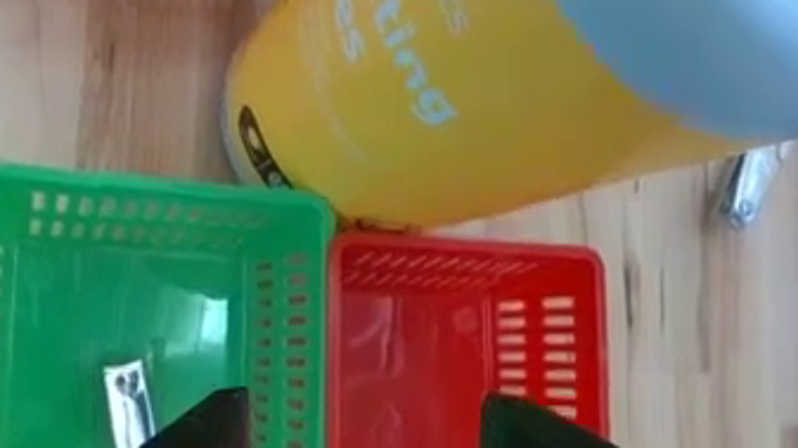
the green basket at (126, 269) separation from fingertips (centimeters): 18.9
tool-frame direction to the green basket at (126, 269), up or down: down
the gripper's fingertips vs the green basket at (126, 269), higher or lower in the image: lower
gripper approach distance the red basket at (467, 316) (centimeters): 21.0
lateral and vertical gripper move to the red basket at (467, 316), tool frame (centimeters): 6.5 to the right; 7.4 down
